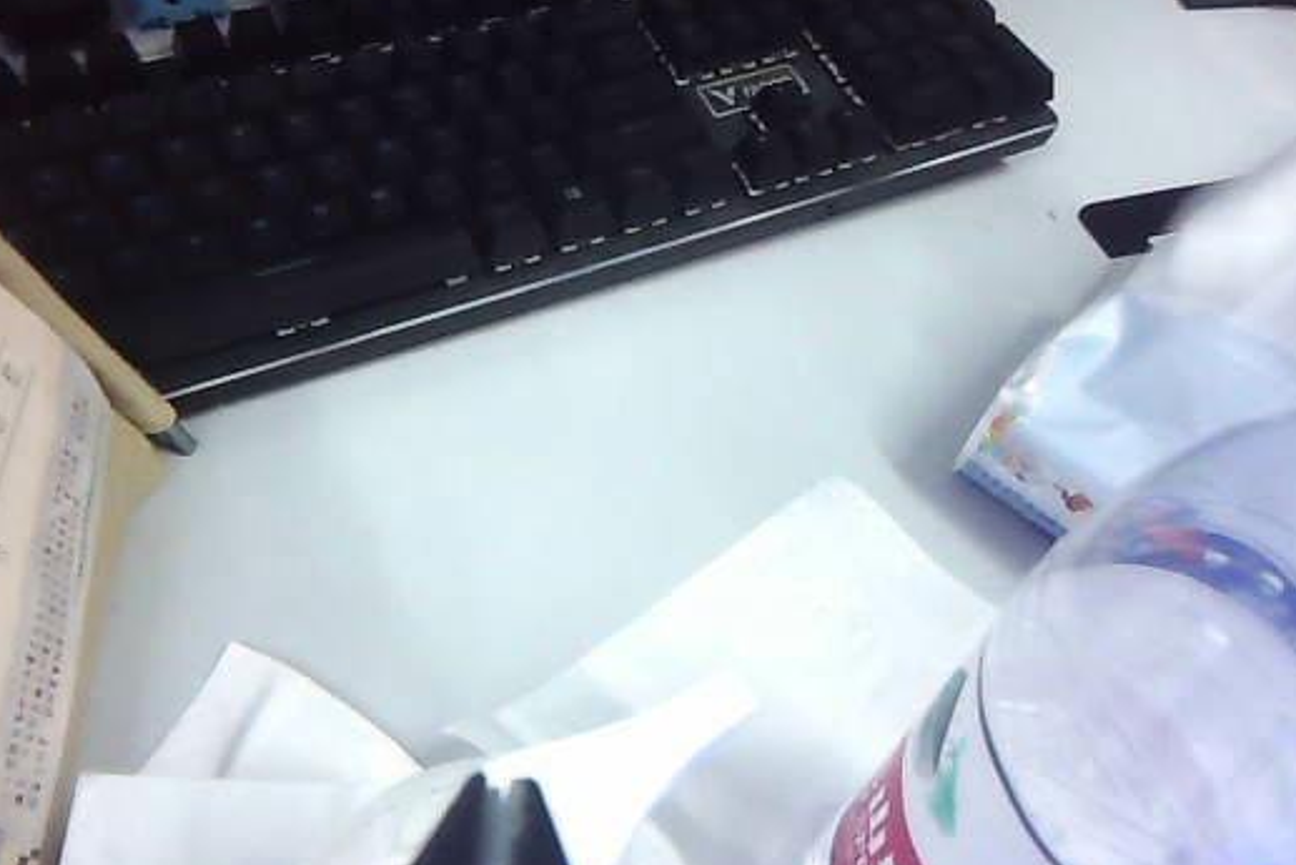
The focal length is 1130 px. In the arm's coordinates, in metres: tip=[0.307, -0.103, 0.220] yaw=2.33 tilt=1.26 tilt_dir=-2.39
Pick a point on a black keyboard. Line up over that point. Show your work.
Black keyboard: at (495, 161)
Where the gripper would land: below the picture
Error right in the picture ~ -0.026 m
Error up in the picture ~ 0.263 m
Picture right, in the arm's axes = (cos(yaw), sin(yaw)) = (cos(2.33), sin(2.33)) = (-0.688, 0.725)
Picture up, in the arm's axes = (-sin(yaw), cos(yaw)) = (-0.725, -0.688)
Move = error right * picture right + error up * picture up = -0.026 * (-0.688, 0.725) + 0.263 * (-0.725, -0.688) = (-0.173, -0.200) m
Goal = tip + move = (0.307, -0.103) + (-0.173, -0.200) = (0.134, -0.303) m
Distance to move = sqrt((-0.173)**2 + (-0.200)**2) = 0.264 m
Lined up already (within 0.02 m)? 0.264 >= 0.02, so no
